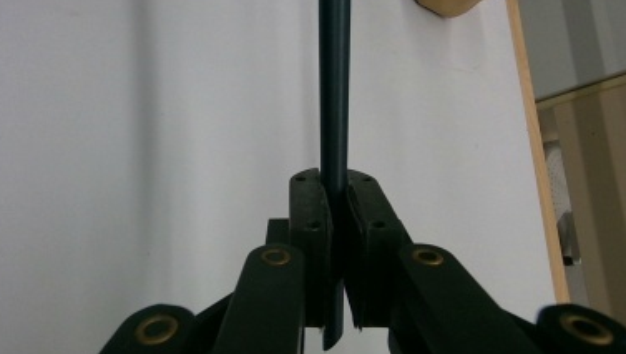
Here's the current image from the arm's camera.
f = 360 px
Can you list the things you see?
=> Black gripper, dark rod, white tabletop, brown object
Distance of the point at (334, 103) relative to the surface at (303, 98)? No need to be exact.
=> Around 14 centimeters.
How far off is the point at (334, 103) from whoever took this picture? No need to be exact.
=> Around 8 centimeters.
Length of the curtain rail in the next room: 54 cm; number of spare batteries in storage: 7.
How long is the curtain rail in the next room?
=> 54 cm
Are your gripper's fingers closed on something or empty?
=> My fingers are closed around something.
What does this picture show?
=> It shows a black gripper holding a long dark rod over a white table with a wooden edge, with part of a brown object near the top.
